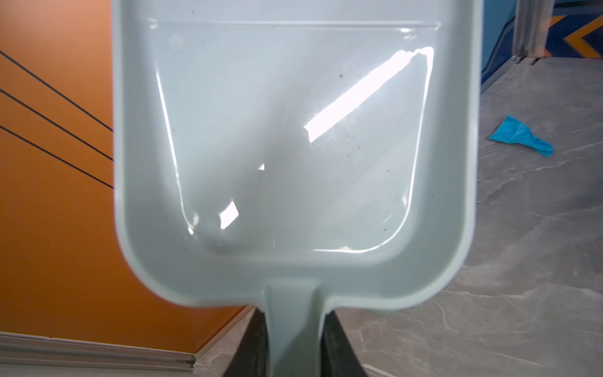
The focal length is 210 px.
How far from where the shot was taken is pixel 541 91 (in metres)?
0.45

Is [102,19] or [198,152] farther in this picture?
[102,19]

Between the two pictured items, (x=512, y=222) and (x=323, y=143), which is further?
(x=512, y=222)

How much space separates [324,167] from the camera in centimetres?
10.4

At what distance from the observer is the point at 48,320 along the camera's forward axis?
39.4cm

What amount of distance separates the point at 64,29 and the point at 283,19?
31.6 centimetres

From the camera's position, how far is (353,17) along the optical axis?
90 mm

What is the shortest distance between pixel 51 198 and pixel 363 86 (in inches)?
17.48

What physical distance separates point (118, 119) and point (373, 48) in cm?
10.5

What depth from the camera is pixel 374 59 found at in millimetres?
94

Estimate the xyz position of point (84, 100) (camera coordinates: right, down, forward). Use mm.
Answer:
(-276, -104, 277)

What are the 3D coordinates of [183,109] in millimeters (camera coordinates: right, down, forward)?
(-50, -32, 95)

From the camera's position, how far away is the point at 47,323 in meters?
0.40

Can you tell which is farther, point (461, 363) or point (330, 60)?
point (461, 363)

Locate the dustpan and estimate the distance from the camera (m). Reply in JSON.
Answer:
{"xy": [294, 147], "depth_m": 0.101}

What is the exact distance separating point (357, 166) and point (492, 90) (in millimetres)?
654

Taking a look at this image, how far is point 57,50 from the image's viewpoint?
246mm

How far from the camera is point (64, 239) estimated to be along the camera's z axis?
13.38 inches
